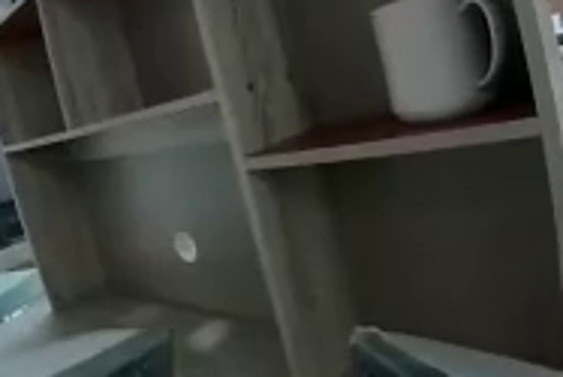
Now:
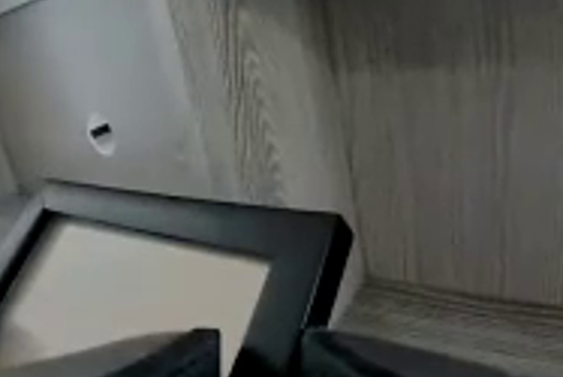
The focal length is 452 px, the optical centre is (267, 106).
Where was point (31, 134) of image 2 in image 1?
[124, 244]
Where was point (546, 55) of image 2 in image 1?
[452, 214]
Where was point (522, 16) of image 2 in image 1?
[438, 193]
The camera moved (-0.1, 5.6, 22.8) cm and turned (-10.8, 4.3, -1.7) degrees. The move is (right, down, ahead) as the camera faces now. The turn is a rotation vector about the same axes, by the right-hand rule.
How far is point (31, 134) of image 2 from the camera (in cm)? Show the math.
In image 1: (124, 244)
Lens distortion: too large to triangulate
Depth by eye: about 60.1 cm
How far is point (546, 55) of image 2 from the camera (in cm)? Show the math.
In image 1: (452, 214)
Lens distortion: too large to triangulate
Depth by eye: about 22.0 cm
